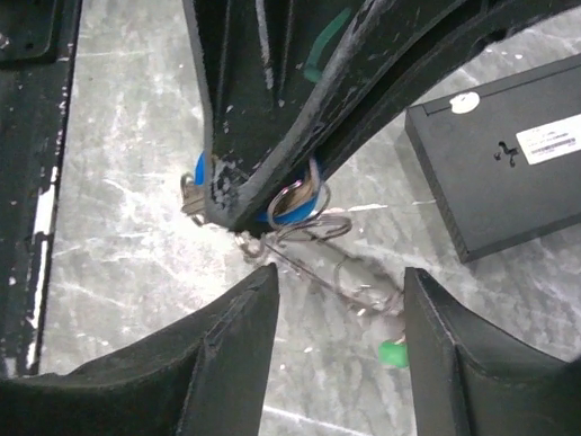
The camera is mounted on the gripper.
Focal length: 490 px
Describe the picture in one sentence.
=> A black gripper is over a bunch of metal rings and what look like keys with blue and green parts, on a mottled grey surface with a dark box at the right.
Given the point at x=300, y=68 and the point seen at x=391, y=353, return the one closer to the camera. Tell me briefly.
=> That would be the point at x=300, y=68.
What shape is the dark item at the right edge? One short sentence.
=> It looks like a flat rectangular box.
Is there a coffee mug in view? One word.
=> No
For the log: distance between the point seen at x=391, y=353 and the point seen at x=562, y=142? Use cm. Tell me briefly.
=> About 16.1 cm apart.
